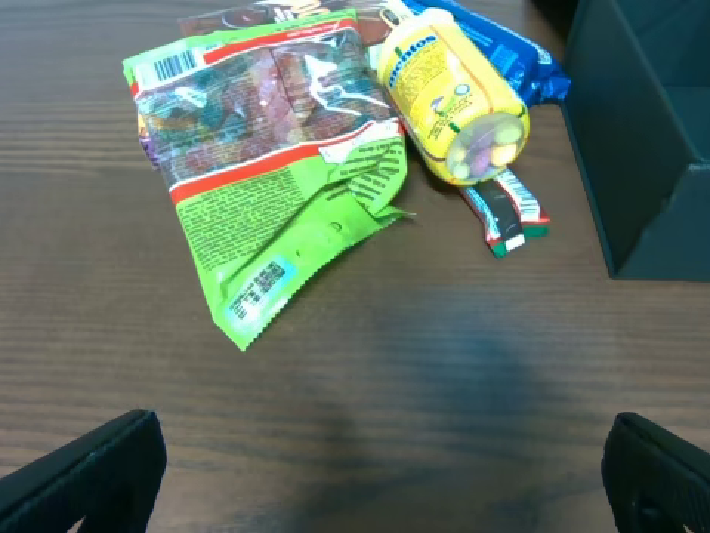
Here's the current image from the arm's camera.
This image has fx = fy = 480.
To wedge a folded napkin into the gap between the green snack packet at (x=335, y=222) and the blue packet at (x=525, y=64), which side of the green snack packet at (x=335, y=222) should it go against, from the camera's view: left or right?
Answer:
right
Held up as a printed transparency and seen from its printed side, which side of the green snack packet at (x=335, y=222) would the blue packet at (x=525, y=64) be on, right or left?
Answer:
right
